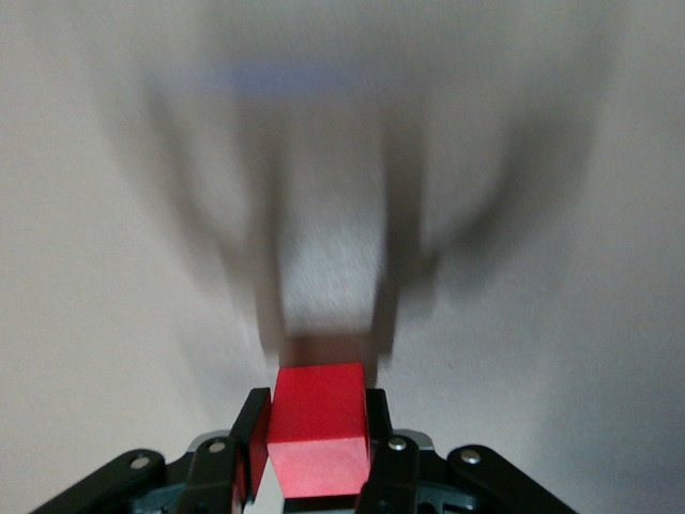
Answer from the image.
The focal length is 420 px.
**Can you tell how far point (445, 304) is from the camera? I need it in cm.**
16.2

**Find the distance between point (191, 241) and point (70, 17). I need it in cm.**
7.4

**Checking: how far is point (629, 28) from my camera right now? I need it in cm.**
11.0

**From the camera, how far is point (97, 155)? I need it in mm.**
135

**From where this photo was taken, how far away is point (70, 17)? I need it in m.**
0.114

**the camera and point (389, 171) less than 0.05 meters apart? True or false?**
False

